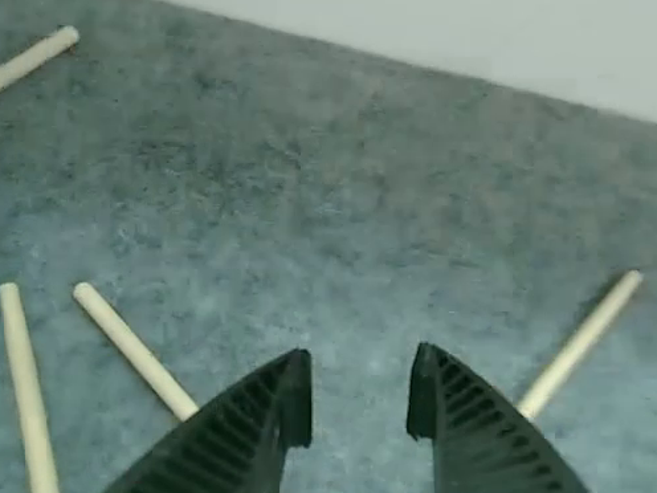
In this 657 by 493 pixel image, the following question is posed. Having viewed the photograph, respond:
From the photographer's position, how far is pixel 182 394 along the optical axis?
0.168m

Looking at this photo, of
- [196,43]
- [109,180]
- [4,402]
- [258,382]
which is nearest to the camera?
[258,382]

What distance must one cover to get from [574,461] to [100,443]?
0.445 ft

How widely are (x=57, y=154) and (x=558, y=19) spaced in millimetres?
190

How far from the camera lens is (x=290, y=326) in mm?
184

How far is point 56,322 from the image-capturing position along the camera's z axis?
0.174 metres

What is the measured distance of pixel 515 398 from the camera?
185mm

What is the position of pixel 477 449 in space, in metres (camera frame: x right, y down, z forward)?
(0.024, 0.032, 0.094)

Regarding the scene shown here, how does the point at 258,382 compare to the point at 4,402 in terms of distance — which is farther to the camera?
the point at 4,402

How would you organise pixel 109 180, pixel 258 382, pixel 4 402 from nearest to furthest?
pixel 258 382 → pixel 4 402 → pixel 109 180

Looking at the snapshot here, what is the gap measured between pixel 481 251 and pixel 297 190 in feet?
0.225

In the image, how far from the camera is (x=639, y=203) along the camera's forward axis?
23.2 cm

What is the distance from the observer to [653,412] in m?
0.190

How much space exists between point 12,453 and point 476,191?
16.7cm

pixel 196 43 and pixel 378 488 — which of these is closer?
pixel 378 488

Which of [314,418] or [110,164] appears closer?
[314,418]

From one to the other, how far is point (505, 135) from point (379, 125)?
52 mm

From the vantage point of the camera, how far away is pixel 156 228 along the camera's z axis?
0.193m

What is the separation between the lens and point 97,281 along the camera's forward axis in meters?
0.182

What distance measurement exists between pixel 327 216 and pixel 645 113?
160 mm

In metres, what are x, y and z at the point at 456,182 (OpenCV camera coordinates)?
(0.048, -0.024, 0.222)

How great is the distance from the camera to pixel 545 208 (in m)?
0.223

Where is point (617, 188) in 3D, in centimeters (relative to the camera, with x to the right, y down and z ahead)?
(11.6, -2.3, 23.4)
